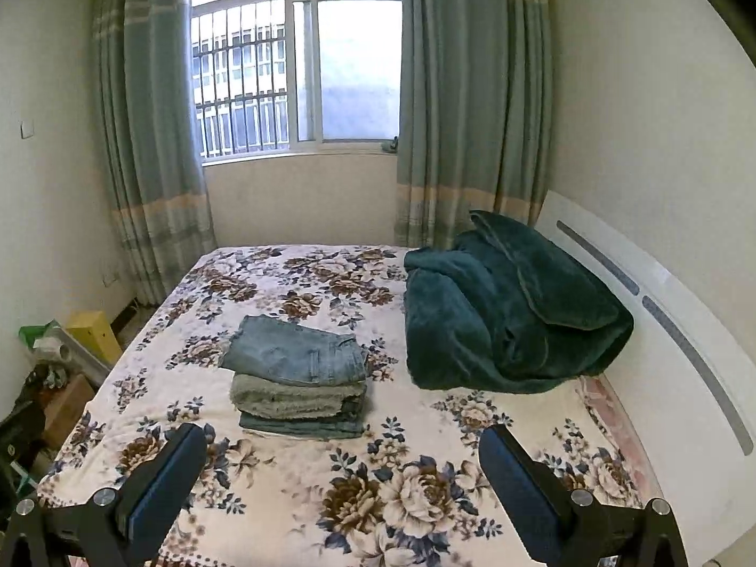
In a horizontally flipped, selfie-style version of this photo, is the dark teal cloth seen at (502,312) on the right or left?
Left

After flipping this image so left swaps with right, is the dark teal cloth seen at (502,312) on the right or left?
Left

